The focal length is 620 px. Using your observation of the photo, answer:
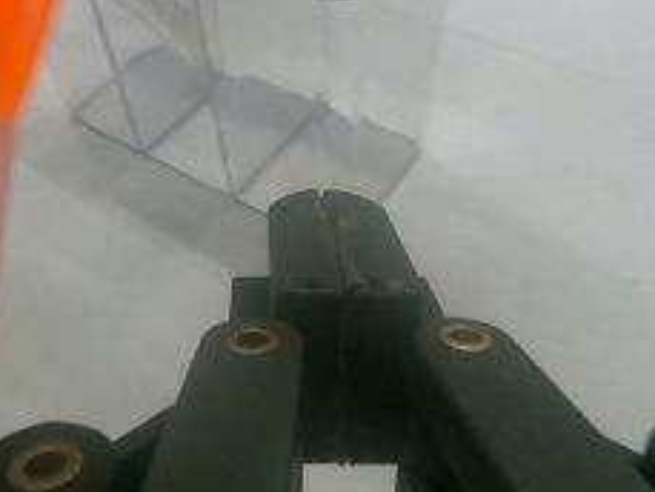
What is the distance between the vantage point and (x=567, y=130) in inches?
9.12

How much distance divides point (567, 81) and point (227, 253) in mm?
150

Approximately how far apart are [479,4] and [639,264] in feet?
0.480

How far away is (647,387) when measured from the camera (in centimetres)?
16.9

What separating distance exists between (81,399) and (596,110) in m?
0.204

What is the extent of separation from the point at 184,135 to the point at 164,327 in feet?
0.204

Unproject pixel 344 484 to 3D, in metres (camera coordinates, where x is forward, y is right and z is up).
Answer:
(0.152, 0.004, -0.058)

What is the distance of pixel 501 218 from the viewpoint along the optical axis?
20.5 cm

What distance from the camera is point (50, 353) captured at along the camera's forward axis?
17.2 cm

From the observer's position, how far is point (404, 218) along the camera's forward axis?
20.4 cm

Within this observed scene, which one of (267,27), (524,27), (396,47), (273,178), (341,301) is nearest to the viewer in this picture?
(341,301)

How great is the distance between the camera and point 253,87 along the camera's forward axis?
0.161 m

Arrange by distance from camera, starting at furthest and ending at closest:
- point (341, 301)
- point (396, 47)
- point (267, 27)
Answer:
1. point (396, 47)
2. point (267, 27)
3. point (341, 301)

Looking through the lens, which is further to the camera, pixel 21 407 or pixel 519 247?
pixel 519 247

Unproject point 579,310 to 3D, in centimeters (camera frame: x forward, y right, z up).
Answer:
(18.4, 7.2, -1.8)

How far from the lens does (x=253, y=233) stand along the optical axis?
20.1 centimetres

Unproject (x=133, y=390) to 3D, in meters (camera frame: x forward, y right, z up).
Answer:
(0.166, -0.053, -0.040)

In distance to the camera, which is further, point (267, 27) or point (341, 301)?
point (267, 27)

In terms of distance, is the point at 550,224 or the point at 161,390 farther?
the point at 550,224

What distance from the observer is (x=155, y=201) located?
0.209 metres

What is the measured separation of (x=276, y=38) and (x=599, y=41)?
177 millimetres

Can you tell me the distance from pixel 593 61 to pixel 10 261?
23.2 centimetres

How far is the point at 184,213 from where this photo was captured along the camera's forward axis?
20.6 centimetres
